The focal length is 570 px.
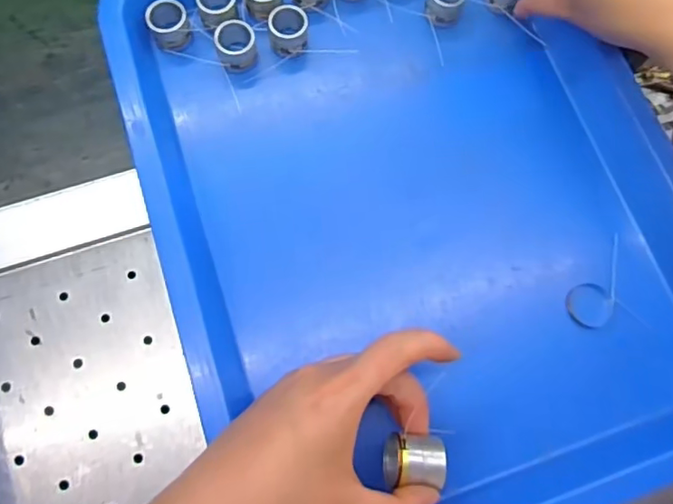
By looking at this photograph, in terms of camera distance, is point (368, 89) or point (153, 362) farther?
point (368, 89)

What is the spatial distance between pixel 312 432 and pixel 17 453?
0.180 metres

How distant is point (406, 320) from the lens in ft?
1.101

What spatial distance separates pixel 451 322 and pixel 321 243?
89 mm

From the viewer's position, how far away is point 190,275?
11.96 inches

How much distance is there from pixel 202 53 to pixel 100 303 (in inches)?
6.73

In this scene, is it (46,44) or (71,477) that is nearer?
(71,477)

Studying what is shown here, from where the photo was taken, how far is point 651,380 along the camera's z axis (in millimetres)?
323

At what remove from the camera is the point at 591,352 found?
0.332 m

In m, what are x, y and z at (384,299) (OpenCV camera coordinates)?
(0.029, 0.027, 0.339)

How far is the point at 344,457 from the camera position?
24.8cm

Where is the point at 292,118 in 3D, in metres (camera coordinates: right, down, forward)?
(-0.028, -0.086, 0.359)

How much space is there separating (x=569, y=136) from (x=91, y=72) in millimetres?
319

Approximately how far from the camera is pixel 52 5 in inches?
14.88

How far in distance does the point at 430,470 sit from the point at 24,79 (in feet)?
1.127

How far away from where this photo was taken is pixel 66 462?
12.28 inches

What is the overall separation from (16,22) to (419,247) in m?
0.307

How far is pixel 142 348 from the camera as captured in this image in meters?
0.325

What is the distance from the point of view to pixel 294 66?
371 millimetres

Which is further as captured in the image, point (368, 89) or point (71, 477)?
point (368, 89)

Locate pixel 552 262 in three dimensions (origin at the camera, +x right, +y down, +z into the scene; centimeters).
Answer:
(13.1, 0.6, 34.6)
